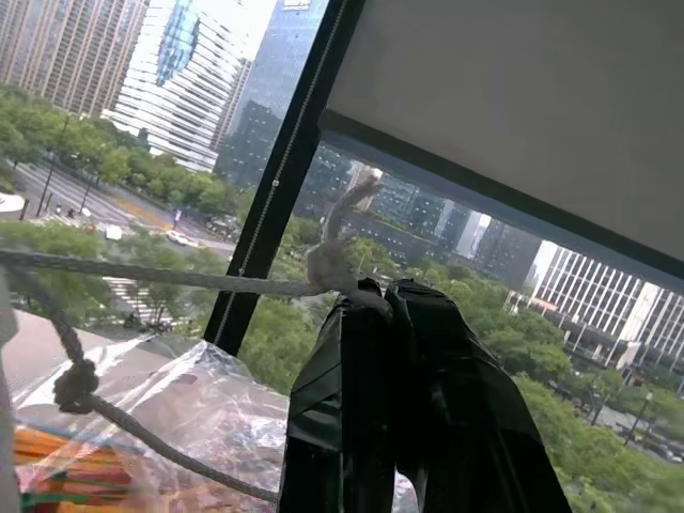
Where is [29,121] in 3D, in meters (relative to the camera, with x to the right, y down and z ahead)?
(-0.605, -0.266, 0.824)

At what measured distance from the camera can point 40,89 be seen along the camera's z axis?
817 mm

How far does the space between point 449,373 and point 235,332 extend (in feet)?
2.61

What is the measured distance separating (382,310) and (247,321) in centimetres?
76.3

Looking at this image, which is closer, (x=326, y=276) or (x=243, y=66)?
(x=326, y=276)

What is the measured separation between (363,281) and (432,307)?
1.7 cm

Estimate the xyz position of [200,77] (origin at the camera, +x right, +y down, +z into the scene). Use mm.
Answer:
(-254, -339, 795)

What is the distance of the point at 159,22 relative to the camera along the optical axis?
79.0 centimetres

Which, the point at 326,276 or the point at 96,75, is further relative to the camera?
the point at 96,75

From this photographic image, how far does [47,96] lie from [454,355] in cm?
100.7

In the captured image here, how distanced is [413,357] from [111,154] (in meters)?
0.91

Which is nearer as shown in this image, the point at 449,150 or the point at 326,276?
the point at 326,276

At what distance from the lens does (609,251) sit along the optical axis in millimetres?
774

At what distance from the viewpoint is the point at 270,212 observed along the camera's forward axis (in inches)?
31.42

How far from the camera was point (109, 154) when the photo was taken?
32.55 inches

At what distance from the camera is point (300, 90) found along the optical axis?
765 mm

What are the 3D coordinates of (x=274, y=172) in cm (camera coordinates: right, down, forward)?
(-11.3, -15.6, 79.6)

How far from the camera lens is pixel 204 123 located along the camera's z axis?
0.80m

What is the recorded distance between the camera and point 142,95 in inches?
31.88

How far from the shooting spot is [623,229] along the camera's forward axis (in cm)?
76.5
